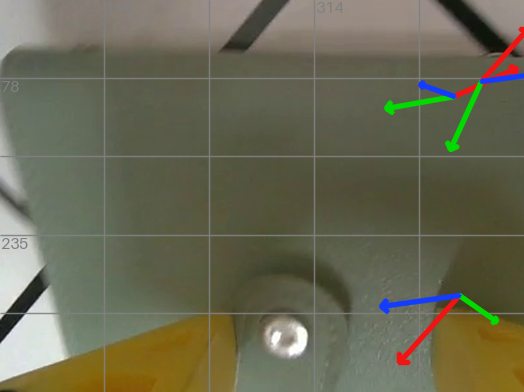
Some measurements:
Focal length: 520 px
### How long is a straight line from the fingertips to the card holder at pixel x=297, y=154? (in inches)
1.3

